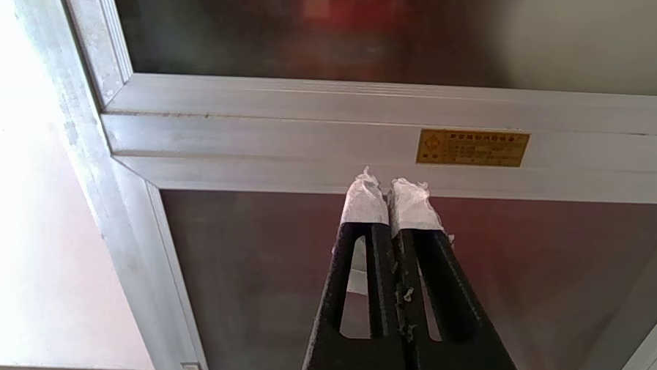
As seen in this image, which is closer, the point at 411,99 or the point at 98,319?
the point at 411,99

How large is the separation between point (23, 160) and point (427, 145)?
58.6 centimetres

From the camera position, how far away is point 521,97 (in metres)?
0.353

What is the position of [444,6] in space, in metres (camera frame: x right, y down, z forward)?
(0.080, -0.122, 0.328)

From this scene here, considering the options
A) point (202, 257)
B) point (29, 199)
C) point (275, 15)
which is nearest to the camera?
point (275, 15)

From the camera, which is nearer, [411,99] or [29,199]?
[411,99]

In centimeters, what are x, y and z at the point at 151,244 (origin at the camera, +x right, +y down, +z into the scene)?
(-17.0, 5.8, 45.9)

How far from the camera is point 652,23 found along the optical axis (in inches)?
13.08

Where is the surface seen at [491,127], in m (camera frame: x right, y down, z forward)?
(0.127, -0.045, 0.365)

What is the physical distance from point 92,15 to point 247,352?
1.294 ft

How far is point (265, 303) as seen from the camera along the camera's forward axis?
1.664 ft

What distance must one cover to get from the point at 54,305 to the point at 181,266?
54.2cm

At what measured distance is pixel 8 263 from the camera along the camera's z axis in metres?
0.802

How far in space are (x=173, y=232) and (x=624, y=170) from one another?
40.2 cm

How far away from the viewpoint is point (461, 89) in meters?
0.356

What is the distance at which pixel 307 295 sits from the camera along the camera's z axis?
49.8 cm

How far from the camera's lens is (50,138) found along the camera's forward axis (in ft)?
2.124

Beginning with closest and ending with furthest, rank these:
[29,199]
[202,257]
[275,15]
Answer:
[275,15] < [202,257] < [29,199]

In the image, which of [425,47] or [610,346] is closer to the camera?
[425,47]

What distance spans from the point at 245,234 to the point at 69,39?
0.209 m

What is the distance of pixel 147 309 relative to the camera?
515 millimetres

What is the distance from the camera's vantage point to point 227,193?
0.419m

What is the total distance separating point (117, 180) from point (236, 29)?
175mm
